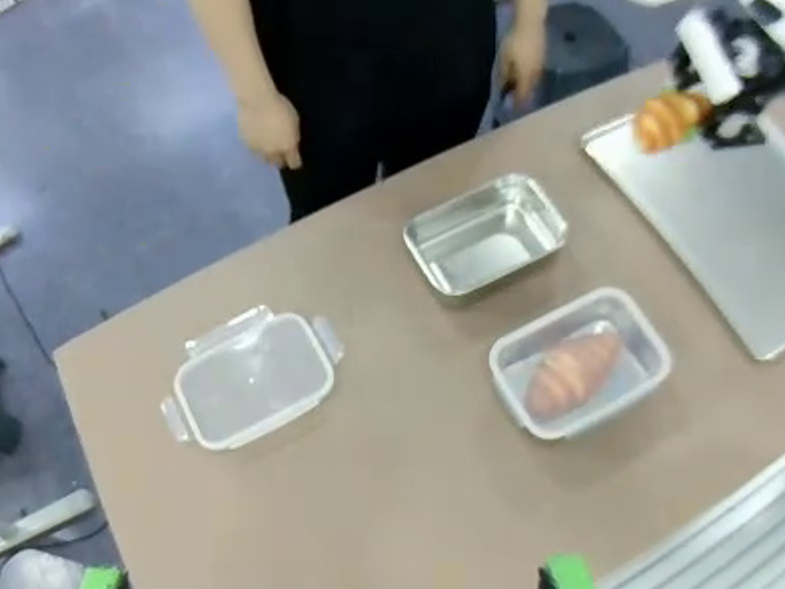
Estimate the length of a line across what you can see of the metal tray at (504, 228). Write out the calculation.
Actual span ≈ 18.7 cm
Opposite edges: (422, 267), (551, 203)
Span in the image = √((551 − 422)² + (267 − 203)²) = 144 px
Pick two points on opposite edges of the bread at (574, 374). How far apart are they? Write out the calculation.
Actual span ≈ 7.2 cm
Opposite edges: (559, 344), (587, 399)
Span in the image = √((587 − 559)² + (399 − 344)²) = 62 px
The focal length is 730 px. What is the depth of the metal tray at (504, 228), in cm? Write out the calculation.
Depth = focal length × actual span / span in the image = 730 × 18.7 / 144 = 94.8 cm
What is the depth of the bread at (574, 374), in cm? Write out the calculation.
Depth = focal length × actual span / span in the image = 730 × 7.2 / 62 = 84.8 cm
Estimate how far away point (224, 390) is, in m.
0.893
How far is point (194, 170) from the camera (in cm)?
221.9
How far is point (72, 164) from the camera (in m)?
2.332
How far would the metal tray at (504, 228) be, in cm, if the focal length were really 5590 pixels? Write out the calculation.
Depth = focal length × actual span / span in the image = 5590 × 18.7 / 144 = 725.9 cm
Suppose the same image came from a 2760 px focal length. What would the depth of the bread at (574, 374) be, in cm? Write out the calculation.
Depth = focal length × actual span / span in the image = 2760 × 7.2 / 62 = 320.5 cm
